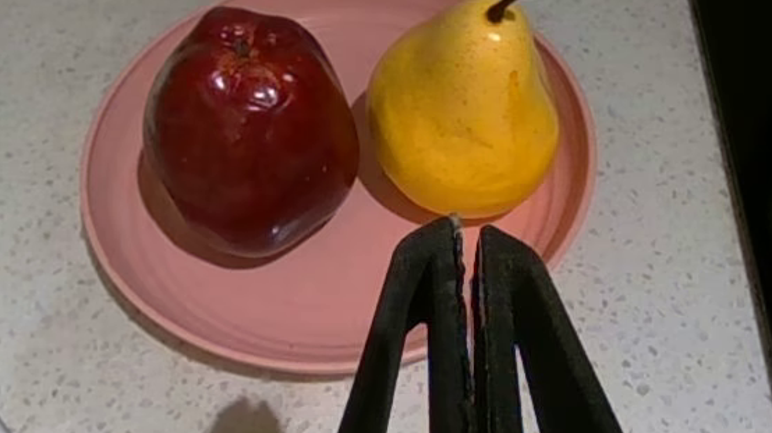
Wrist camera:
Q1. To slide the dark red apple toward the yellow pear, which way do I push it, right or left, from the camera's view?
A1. Right.

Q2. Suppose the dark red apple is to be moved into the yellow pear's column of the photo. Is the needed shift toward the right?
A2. Yes.

